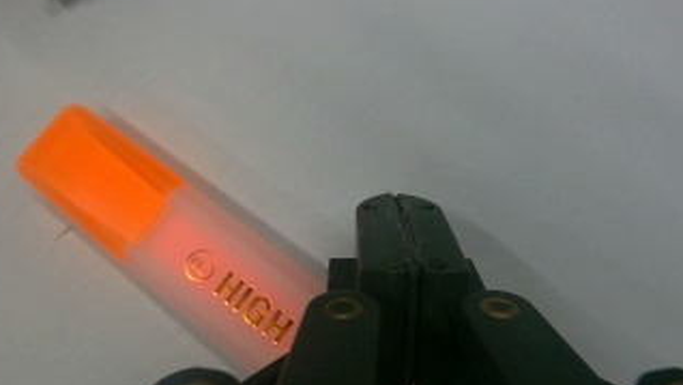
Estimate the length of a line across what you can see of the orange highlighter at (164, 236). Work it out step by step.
True span ≈ 3.1 cm
Endpoints: (133, 281), (205, 181)
Span in pixels = √((205 − 133)² + (281 − 181)²) = 123 px
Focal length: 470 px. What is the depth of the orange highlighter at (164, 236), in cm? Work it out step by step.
Depth = focal length × true span / span in pixels = 470 × 3.1 / 123 = 11.8 cm
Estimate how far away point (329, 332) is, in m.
0.066
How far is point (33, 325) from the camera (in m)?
0.118
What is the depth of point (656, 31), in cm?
12.1
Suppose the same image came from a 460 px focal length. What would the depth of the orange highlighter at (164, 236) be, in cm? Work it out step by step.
Depth = focal length × true span / span in pixels = 460 × 3.1 / 123 = 11.6 cm
